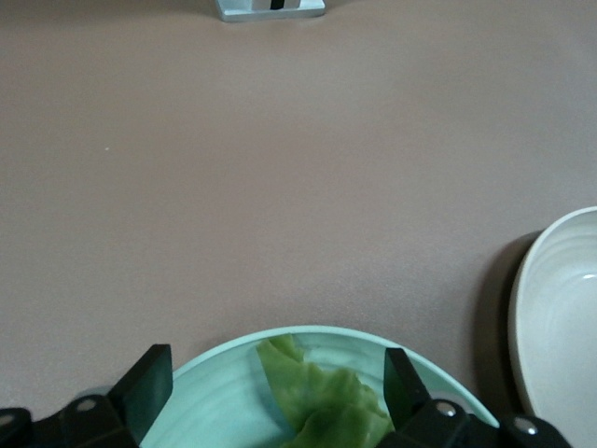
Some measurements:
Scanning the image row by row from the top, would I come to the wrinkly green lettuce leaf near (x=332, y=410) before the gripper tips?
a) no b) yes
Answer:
a) no
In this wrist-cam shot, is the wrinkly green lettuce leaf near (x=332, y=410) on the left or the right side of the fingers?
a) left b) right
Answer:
b) right
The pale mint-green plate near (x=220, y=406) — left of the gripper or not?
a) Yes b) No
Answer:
a) Yes
